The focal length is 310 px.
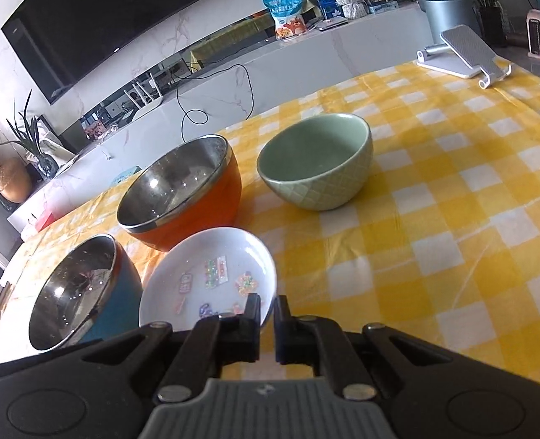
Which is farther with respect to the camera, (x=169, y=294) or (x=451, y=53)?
(x=451, y=53)

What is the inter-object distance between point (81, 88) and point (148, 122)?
59.4cm

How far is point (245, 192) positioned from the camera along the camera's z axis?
325 millimetres

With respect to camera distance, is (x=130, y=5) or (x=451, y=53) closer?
(x=451, y=53)

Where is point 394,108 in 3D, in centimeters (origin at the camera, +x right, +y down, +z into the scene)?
(14.2, -12.8, 32.6)

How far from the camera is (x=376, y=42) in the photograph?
1.197m

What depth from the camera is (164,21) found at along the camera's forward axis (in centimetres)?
131.2

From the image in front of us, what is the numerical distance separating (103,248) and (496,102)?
41.8 cm

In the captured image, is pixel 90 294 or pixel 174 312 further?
pixel 90 294

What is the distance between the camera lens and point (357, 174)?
21.6 cm

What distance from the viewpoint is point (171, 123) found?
1448 millimetres

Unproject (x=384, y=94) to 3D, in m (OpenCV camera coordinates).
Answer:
(0.145, -0.158, 0.359)

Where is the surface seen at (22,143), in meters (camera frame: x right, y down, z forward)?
(-1.610, -0.509, 1.539)

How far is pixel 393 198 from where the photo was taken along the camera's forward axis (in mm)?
233

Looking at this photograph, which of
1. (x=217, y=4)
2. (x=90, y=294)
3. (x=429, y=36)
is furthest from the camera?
(x=217, y=4)

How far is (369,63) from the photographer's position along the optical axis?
126.3cm

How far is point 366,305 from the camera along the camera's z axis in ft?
0.595

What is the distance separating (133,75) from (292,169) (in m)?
1.637

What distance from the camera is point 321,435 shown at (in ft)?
0.142

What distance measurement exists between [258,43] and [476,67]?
4.620 feet

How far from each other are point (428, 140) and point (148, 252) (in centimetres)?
30.9

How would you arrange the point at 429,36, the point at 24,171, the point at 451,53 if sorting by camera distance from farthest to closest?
the point at 24,171, the point at 429,36, the point at 451,53

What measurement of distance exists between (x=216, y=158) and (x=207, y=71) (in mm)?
1360
